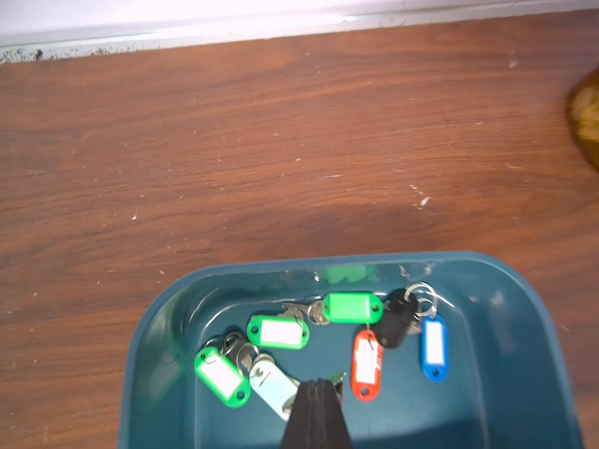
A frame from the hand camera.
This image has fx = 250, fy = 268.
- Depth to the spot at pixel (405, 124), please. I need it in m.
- 0.261 meters
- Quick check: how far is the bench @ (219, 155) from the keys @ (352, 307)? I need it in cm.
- 17.7 centimeters
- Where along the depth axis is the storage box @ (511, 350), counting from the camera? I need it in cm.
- 16.3 centimeters
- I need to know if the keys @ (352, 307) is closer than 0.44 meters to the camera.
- Yes
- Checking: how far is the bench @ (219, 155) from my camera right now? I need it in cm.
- 24.7 centimeters
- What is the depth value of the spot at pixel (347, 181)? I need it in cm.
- 24.0 centimeters
